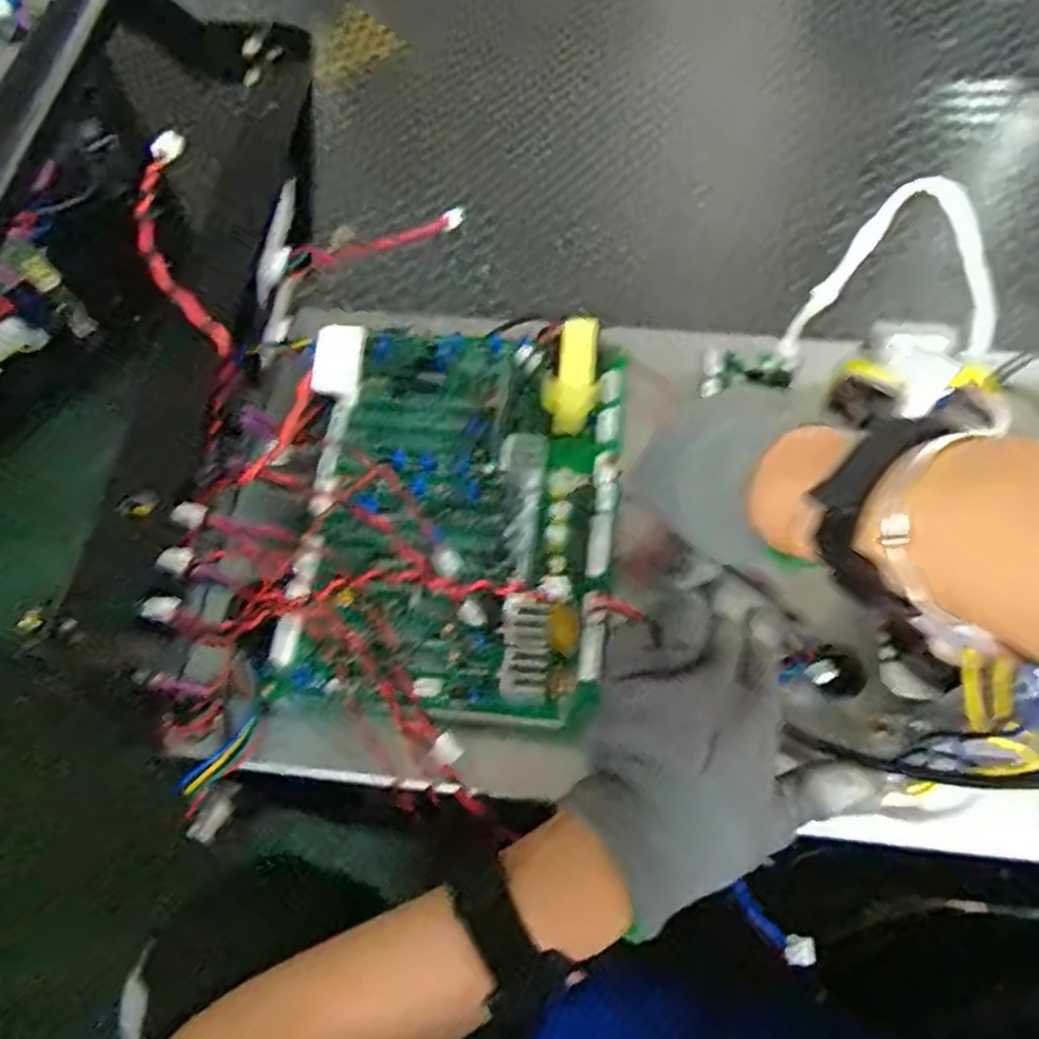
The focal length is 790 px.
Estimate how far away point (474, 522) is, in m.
0.41
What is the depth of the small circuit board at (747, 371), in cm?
47.7
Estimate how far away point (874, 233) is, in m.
0.40
